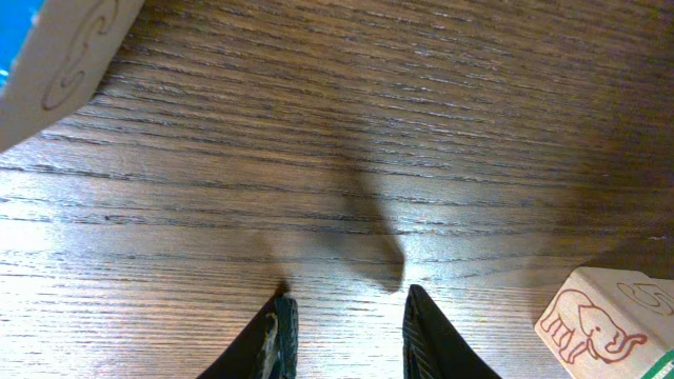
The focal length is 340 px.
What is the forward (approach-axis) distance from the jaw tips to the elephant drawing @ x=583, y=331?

0.5 centimetres

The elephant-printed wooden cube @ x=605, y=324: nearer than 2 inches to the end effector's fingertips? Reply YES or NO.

NO

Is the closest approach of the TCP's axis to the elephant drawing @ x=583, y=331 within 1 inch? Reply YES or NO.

NO

